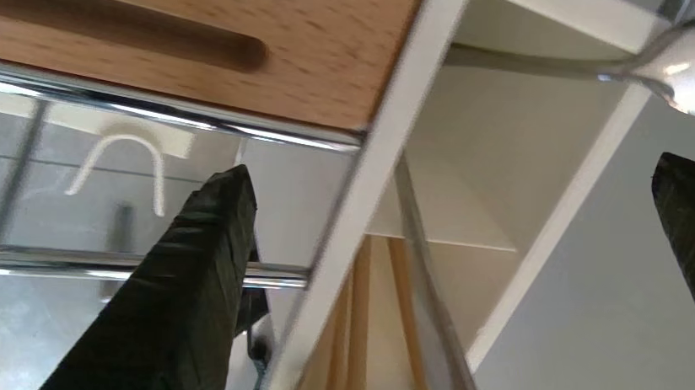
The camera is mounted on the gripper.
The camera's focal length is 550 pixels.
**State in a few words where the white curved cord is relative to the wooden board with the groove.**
Below the wooden board

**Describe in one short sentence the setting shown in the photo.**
It is a close, tilted view of a white frame with shiny metal rails, a wooden board and long-handled utensils.

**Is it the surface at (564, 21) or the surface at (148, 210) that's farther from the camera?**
the surface at (148, 210)

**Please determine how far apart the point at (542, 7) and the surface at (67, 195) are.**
706 mm

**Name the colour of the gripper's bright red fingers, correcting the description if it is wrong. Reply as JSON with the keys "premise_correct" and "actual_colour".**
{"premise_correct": false, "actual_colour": "black"}

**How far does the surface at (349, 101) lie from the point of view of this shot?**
131 mm

